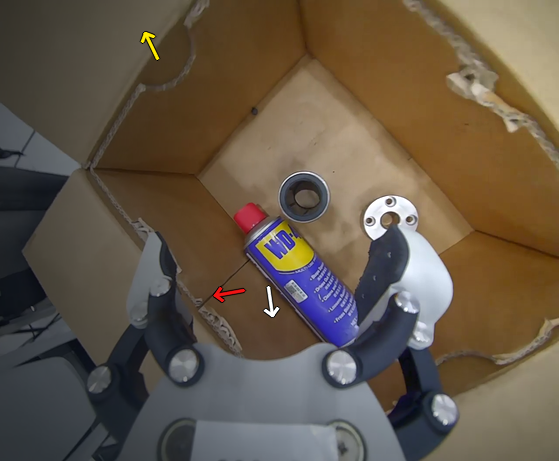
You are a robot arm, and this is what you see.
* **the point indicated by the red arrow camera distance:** 180 millimetres
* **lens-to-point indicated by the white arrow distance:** 219 millimetres
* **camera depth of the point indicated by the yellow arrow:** 124 millimetres
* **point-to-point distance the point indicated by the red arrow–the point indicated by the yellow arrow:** 197 millimetres
